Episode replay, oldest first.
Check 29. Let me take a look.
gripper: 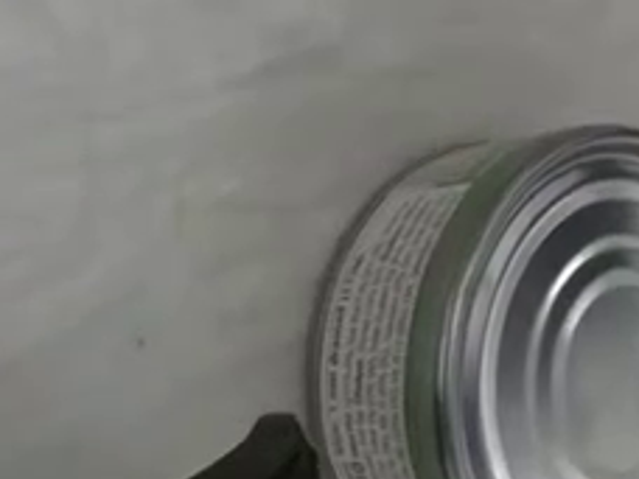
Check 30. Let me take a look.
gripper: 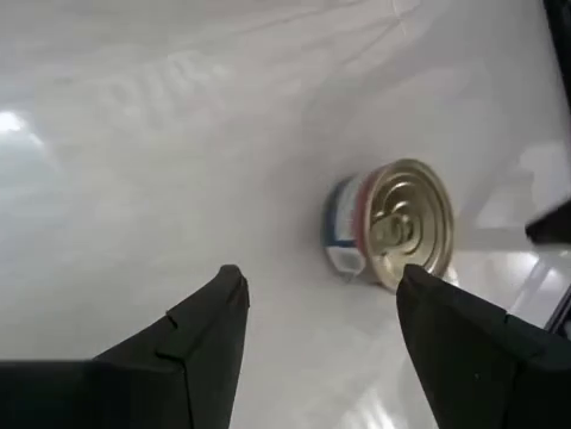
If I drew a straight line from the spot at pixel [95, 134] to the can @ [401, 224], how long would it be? Roughly 17.6 cm
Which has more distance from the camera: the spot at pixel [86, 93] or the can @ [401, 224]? The can @ [401, 224]
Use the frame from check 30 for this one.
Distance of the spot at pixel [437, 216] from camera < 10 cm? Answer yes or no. No
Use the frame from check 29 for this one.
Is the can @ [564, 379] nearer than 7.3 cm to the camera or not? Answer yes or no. No
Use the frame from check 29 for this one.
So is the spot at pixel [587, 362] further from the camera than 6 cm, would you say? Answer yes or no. Yes
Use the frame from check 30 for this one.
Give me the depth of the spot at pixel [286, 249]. Roughly 23.8 cm
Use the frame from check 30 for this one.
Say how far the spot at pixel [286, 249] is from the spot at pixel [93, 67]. Roughly 14.1 cm
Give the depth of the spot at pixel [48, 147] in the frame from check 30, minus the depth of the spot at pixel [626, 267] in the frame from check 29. 3.2 cm
